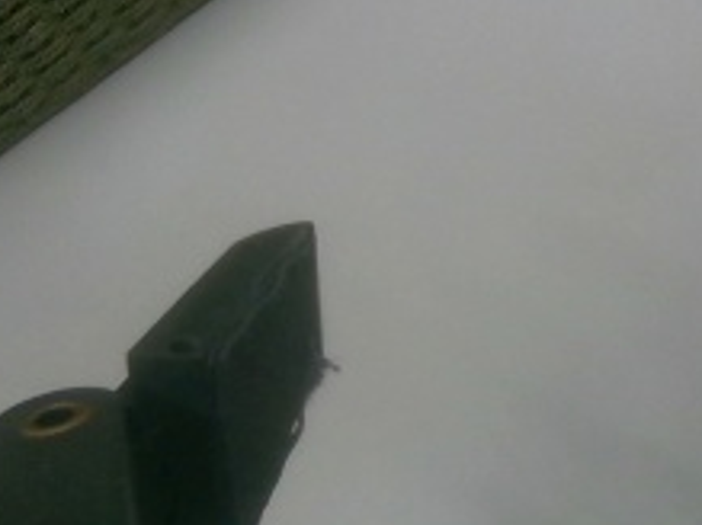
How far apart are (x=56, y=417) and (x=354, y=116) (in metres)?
0.24

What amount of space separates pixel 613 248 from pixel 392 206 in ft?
0.27

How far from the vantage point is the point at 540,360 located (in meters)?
0.20

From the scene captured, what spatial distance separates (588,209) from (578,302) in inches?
1.49

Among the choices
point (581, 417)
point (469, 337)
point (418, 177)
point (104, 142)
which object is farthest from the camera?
point (104, 142)

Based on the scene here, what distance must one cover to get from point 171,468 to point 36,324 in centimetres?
22.0

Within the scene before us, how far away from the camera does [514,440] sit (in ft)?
0.61

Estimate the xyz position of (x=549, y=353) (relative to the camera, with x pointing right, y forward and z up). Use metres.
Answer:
(0.058, 0.197, -0.027)

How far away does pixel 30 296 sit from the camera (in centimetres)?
28.7

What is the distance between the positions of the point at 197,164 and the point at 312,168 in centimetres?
5.5

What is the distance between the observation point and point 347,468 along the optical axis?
0.20 meters

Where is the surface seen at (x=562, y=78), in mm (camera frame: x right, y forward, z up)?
(86, 270, 75)

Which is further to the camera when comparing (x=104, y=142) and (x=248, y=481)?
(x=104, y=142)

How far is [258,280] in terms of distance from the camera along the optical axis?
0.09 metres

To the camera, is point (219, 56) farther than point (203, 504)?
Yes

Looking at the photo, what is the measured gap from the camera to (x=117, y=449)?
0.07m

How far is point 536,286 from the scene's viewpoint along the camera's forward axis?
21.3 centimetres

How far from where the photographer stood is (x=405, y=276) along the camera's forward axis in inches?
9.16

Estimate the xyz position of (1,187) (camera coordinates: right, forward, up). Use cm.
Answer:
(-15.3, 34.1, 3.5)

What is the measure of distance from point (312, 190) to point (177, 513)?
0.670 feet

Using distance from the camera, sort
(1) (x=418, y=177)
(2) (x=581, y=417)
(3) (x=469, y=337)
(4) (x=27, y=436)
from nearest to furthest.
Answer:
(4) (x=27, y=436), (2) (x=581, y=417), (3) (x=469, y=337), (1) (x=418, y=177)

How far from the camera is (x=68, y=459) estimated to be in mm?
67

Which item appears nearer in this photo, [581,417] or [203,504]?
[203,504]
